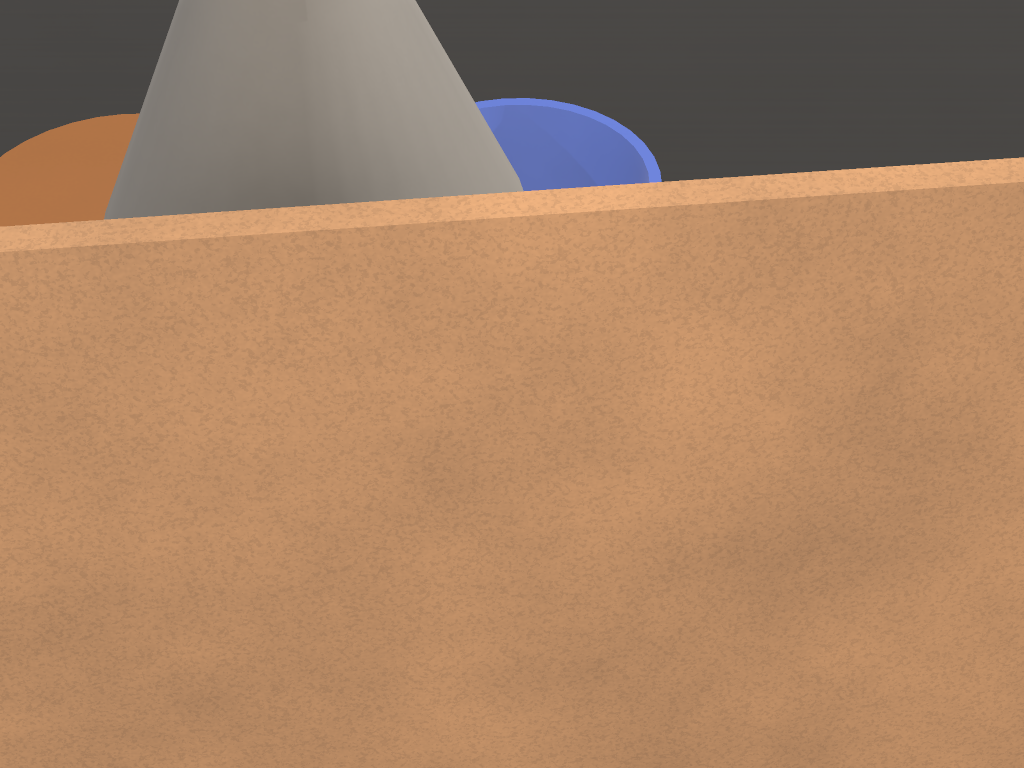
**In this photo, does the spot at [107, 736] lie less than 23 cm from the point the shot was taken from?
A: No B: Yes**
A

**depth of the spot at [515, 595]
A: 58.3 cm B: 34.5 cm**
B

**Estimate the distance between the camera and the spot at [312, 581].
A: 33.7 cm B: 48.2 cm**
A

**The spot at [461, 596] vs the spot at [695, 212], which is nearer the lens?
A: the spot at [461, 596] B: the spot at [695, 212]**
B

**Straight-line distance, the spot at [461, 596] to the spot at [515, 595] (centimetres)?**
1.0 cm

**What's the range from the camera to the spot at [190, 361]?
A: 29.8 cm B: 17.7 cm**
A

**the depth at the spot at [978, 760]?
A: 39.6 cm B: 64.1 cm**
A

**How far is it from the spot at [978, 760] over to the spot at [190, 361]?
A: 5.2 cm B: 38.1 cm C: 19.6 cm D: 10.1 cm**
C

